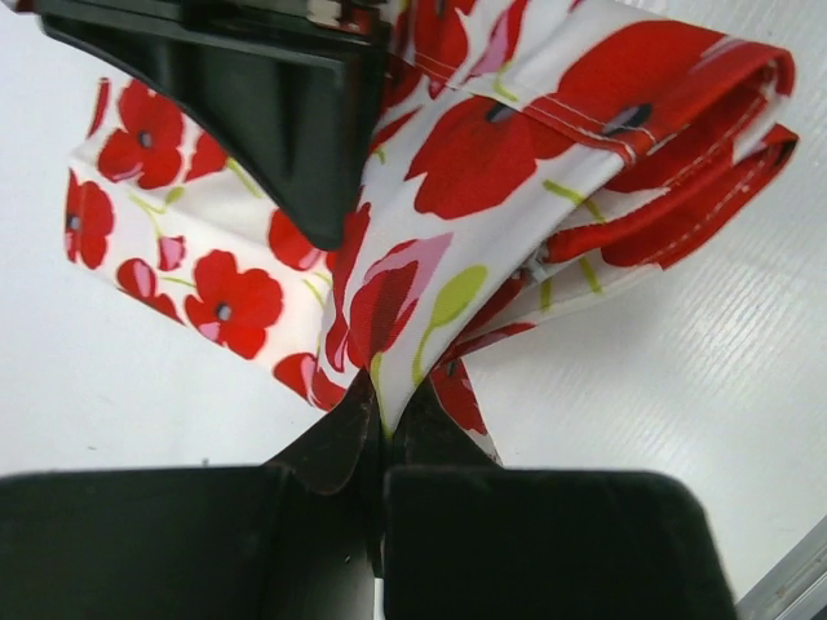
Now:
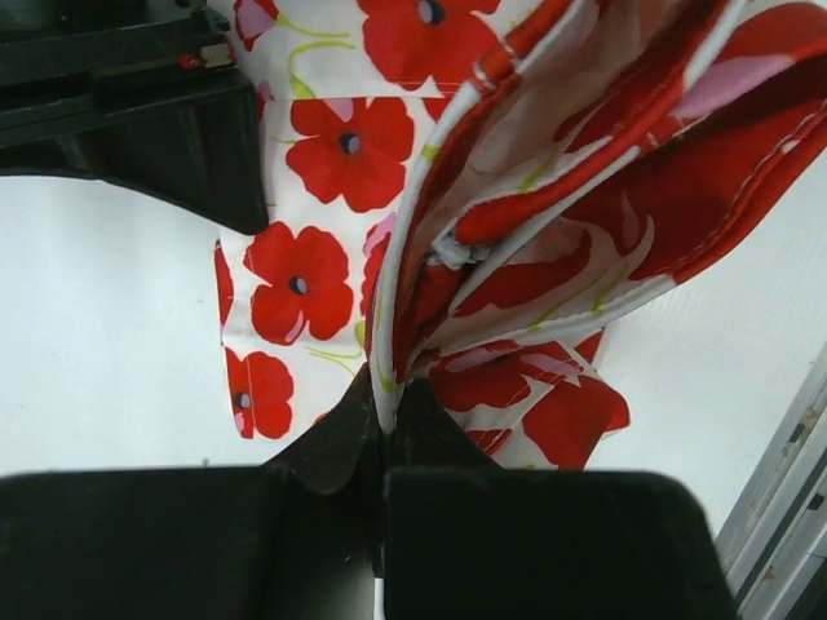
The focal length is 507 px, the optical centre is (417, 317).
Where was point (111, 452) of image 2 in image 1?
[134, 352]
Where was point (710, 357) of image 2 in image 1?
[770, 411]
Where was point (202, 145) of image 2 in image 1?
moved
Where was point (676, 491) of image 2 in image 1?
on the gripper
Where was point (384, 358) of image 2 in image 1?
moved
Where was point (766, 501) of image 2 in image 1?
[797, 598]
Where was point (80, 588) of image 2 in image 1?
on the gripper
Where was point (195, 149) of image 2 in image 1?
moved
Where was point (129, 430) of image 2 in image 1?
[155, 334]
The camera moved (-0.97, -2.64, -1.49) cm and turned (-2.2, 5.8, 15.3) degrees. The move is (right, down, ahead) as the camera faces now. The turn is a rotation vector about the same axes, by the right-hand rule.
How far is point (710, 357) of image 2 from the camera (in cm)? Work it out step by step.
Same point in image 1: (770, 411)
Lens distortion: small
With the camera's turn undone = (770, 411) rotated by (2.2, -5.8, -15.3) degrees = (707, 303)
Disparity in y = 303 − 357 = -54 px
Pixels from centre = 303 − 317 = -14 px
Depth = (focal length × move down − pixels from centre × move ahead) ÷ disparity = (507 × (-2.64) − (-14) × (-1.49)) ÷ (-54) = (-1338.48 − 20.86) ÷ (-54) = -1359.34 ÷ (-54) = 25.2 cm
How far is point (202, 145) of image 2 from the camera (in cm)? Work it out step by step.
Same point in image 1: it moved, so can't triangulate
Estimated depth ≈ 20.3 cm
